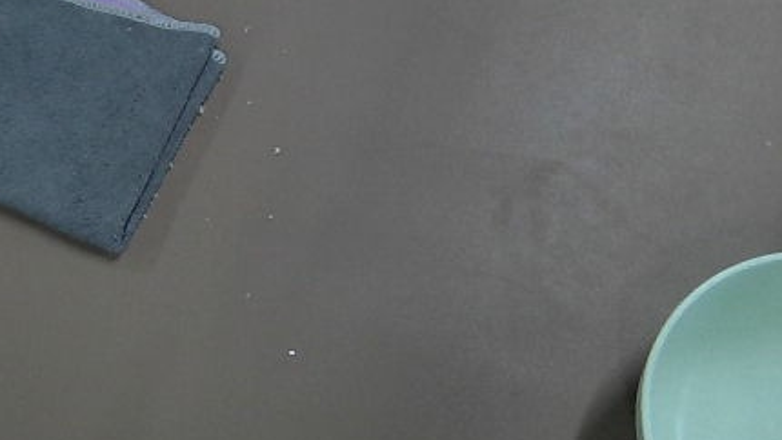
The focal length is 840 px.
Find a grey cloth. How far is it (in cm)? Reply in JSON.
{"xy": [59, 122], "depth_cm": 41.9}
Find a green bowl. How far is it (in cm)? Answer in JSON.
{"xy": [757, 377], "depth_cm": 35.6}
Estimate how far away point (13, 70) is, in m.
0.429
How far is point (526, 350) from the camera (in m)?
0.381
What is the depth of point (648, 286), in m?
0.384
